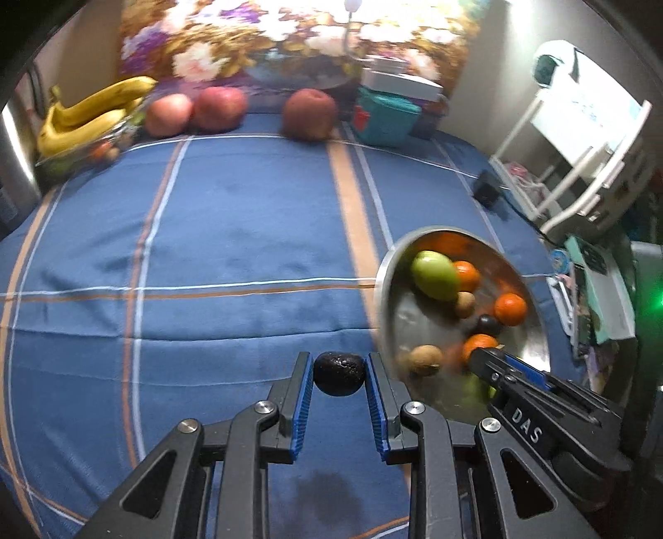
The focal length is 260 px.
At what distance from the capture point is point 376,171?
0.307 m

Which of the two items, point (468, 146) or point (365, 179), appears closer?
point (365, 179)

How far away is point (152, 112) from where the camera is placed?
207 millimetres

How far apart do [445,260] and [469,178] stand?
292 mm

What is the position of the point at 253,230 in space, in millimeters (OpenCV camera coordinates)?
(-74, -55, 217)

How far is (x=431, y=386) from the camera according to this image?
19.6 centimetres

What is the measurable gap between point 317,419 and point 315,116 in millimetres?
328

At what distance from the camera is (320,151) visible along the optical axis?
296 millimetres

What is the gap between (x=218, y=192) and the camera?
226mm

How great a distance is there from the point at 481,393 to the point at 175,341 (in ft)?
0.893

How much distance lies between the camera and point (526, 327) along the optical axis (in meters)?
0.242

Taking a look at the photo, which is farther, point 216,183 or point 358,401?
point 216,183

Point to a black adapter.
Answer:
(487, 187)

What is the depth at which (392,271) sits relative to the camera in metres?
0.198

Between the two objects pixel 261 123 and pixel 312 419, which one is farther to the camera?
pixel 261 123

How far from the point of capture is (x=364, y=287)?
0.221 meters

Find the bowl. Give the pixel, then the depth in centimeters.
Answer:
[388, 290], 19.0 centimeters

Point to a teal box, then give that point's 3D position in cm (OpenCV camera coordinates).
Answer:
[388,116], at (7.5, -24.8, 29.3)

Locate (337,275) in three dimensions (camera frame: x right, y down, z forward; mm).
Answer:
(1, -14, 219)

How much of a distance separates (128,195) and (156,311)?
15.4 cm
